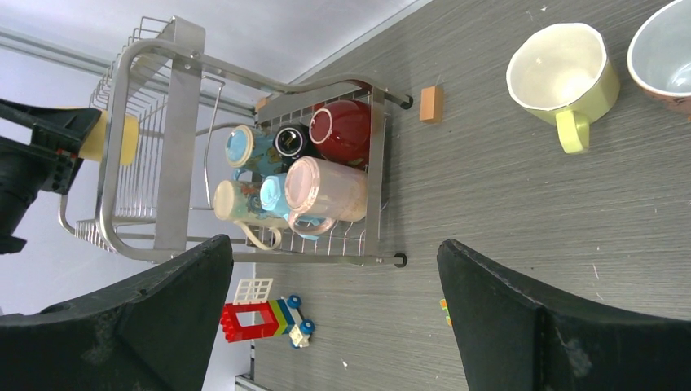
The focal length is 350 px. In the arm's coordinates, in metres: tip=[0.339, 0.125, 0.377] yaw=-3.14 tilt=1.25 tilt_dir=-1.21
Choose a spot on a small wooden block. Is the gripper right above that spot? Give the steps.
Small wooden block: pixel (433, 93)
Where the gripper would land: (574, 263)
Offset right in the picture ≈ -0.145 m
Offset up in the picture ≈ 0.255 m
Picture right, in the arm's axes = (cos(yaw), sin(yaw)) = (cos(-3.14), sin(-3.14)) = (-1.000, -0.002)
Picture up, in the arm's axes = (-sin(yaw), cos(yaw)) = (0.002, -1.000)
Move = offset right × picture right + offset up × picture up = -0.145 × (-1.000, -0.002) + 0.255 × (0.002, -1.000) = (0.146, -0.255) m
Target = tip + move = (0.339, 0.125) + (0.146, -0.255) = (0.485, -0.130) m
Length of the move = √(0.146² + (-0.255)²) = 0.294 m
Lined up (within 0.02 m)? 0.294 ≥ 0.02, so no
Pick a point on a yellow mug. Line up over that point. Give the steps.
Yellow mug: pixel (562, 81)
Where the gripper would land: (574, 263)
Offset right in the picture ≈ 0.022 m, after correcting for the viewing angle (in raw pixels, the point is left of the landing spot)
Offset up in the picture ≈ 0.205 m
Picture right, in the arm's axes = (cos(yaw), sin(yaw)) = (cos(-3.14), sin(-3.14)) = (-1.000, -0.002)
Picture up, in the arm's axes = (-sin(yaw), cos(yaw)) = (0.002, -1.000)
Move = offset right × picture right + offset up × picture up = 0.022 × (-1.000, -0.002) + 0.205 × (0.002, -1.000) = (-0.022, -0.205) m
Target = tip + move = (0.339, 0.125) + (-0.022, -0.205) = (0.317, -0.080) m
Length of the move = √((-0.022)² + (-0.205)²) = 0.206 m
Lined up before the move (within 0.02 m)? 0.206 ≥ 0.02, so no
